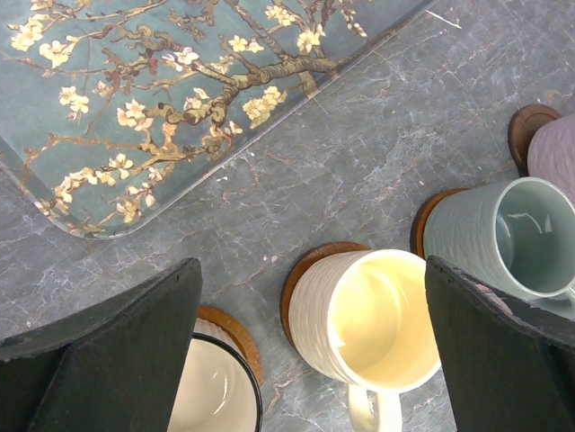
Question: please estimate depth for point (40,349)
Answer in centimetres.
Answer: 7.0 centimetres.

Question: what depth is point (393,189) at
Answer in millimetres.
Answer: 363 millimetres.

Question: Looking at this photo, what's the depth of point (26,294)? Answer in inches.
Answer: 11.4 inches.

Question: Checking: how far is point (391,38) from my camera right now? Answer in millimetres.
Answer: 387 millimetres.

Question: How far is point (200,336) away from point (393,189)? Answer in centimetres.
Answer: 22.9 centimetres.

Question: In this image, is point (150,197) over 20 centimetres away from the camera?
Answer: Yes.

